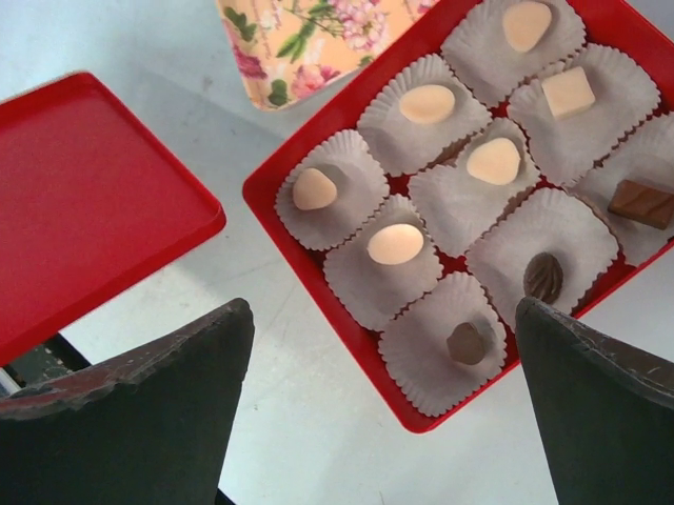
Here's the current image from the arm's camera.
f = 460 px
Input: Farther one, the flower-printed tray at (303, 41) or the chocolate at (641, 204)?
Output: flower-printed tray
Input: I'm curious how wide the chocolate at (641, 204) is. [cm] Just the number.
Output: 2.2
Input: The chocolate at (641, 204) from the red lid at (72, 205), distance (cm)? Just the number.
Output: 35.2
